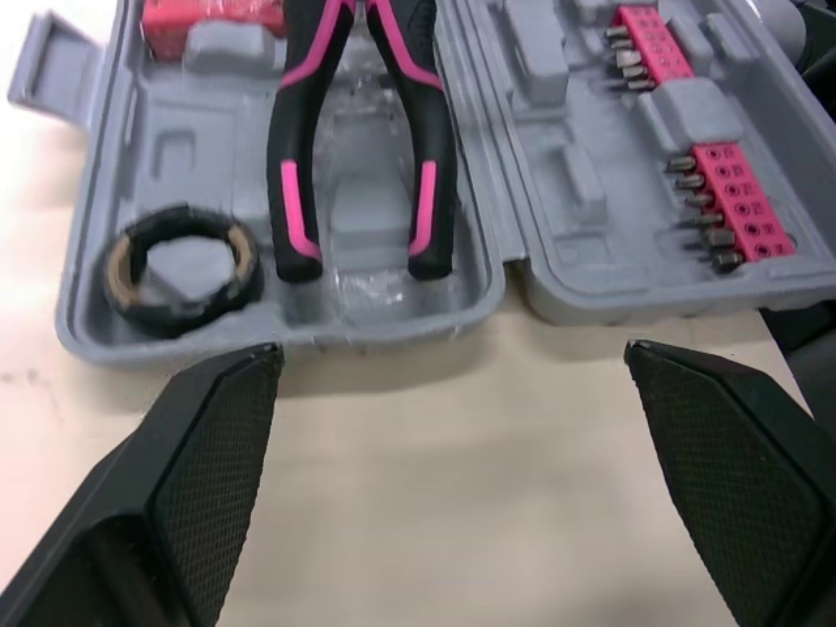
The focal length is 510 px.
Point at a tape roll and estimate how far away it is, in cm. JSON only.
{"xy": [178, 265], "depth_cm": 15.3}
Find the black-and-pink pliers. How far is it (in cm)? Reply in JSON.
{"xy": [299, 141], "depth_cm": 13.8}
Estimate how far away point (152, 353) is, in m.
0.133
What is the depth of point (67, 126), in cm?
19.2
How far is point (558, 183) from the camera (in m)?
0.170
